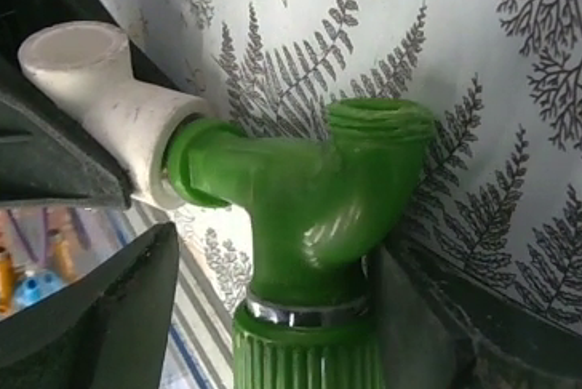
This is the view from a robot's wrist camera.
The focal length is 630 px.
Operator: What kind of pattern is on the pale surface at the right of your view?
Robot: Dark fern-like leaves
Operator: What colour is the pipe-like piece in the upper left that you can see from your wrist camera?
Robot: The pipe-like piece in the upper left is white.
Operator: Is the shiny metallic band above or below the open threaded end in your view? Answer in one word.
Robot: Below
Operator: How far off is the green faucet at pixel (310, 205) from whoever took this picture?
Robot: approx. 12.9 centimetres
